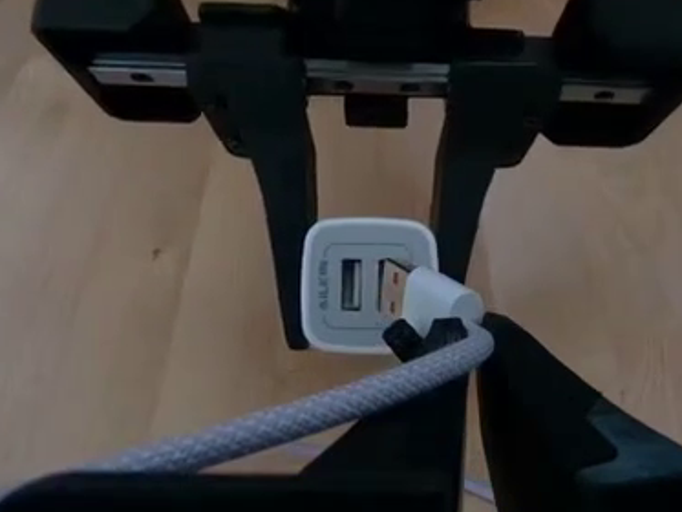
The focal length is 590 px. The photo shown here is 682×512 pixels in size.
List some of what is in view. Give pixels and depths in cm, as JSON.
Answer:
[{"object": "white cube adapter", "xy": [366, 286], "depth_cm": 15.1}]

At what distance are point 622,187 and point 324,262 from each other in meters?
0.182

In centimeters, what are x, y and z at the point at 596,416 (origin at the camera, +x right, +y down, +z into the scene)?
(3.0, 1.9, 6.6)

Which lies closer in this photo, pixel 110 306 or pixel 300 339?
pixel 300 339

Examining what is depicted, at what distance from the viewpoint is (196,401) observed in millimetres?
237

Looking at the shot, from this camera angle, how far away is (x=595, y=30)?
16.0 centimetres

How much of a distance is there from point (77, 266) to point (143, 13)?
14.6 cm

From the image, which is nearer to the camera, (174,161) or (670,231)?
(670,231)

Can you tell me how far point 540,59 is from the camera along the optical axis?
0.173 meters

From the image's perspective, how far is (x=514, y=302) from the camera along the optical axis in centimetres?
24.0

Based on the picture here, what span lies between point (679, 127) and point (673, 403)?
0.495 ft

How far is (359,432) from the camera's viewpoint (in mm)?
66

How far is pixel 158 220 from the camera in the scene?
0.291 meters

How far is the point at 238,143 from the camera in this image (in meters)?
0.185

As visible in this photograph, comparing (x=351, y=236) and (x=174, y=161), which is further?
(x=174, y=161)

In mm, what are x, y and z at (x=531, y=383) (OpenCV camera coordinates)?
(25, 17, 75)

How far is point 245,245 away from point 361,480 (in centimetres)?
24.4

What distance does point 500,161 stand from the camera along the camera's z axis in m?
0.176
